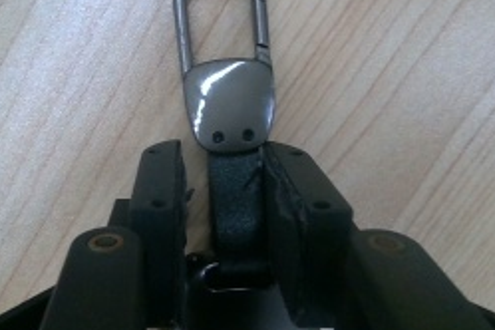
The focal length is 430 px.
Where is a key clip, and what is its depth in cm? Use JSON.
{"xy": [227, 84], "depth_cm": 9.0}
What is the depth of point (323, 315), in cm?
7.9
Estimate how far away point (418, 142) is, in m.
0.110
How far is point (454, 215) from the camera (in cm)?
11.4
